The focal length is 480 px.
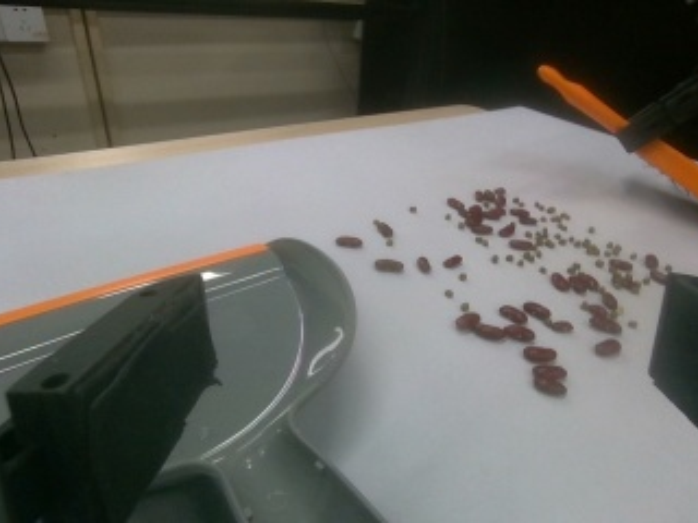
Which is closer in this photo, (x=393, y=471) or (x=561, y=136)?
(x=393, y=471)

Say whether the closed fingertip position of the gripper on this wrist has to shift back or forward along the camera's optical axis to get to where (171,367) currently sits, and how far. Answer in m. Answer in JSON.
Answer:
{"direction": "back", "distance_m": 0.034}

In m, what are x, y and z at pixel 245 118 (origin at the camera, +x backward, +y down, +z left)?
(-1.593, -0.472, 0.339)

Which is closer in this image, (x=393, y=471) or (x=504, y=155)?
(x=393, y=471)

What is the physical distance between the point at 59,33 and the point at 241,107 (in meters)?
0.509

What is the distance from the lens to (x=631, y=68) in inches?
35.84

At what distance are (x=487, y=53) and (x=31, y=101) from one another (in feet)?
3.922

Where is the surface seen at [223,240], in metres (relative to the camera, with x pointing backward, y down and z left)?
(-0.306, -0.013, 0.079)

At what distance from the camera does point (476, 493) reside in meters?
0.167

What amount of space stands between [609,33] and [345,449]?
1.082 metres

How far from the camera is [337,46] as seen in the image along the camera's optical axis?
166.7 centimetres

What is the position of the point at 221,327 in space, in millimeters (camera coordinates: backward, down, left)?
(-234, 32, 61)

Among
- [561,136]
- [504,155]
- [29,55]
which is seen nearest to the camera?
[504,155]

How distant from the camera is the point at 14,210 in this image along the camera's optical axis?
1.055 feet

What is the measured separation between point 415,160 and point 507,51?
96.8 cm

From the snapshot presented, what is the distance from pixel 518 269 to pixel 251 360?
179 mm

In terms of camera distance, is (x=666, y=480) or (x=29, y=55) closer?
(x=666, y=480)

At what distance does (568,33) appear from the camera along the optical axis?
103.6cm

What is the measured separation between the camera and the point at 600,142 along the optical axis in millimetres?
570

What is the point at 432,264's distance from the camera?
0.981ft

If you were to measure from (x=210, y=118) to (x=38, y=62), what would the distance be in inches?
17.92

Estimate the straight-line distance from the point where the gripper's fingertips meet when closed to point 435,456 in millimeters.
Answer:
97

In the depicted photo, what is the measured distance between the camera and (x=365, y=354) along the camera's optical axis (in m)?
0.226

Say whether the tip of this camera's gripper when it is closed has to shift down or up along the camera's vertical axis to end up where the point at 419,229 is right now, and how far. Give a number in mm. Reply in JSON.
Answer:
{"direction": "up", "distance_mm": 30}

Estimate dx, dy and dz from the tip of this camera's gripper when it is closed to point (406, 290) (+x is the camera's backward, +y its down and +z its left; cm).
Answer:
(-16.0, 1.0, -1.6)

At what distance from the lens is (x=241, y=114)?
157.6cm

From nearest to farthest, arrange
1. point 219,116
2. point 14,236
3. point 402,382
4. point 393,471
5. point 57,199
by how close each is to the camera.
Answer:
point 393,471 < point 402,382 < point 14,236 < point 57,199 < point 219,116
